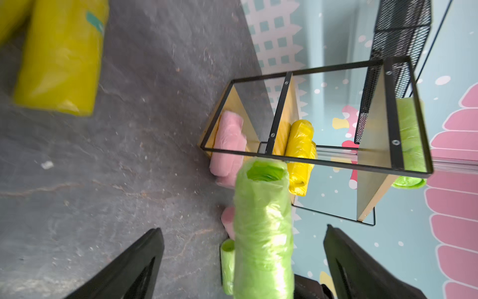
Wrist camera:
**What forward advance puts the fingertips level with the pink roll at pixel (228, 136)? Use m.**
0.294 m

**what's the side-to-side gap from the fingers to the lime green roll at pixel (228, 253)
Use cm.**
left 3.6 cm

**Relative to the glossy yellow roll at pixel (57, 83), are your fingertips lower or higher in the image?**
lower

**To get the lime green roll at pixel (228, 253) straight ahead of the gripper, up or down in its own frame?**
down

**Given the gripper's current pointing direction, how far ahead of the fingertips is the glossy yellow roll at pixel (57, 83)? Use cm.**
9.5 cm

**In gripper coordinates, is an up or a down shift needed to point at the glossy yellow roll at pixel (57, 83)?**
up

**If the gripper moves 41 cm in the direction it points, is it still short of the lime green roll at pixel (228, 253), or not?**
no

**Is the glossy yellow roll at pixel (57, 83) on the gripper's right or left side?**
left

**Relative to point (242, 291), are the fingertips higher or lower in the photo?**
higher

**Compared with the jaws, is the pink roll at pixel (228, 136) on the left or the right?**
left

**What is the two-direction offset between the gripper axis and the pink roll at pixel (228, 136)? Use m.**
left 0.030 m, down 0.071 m

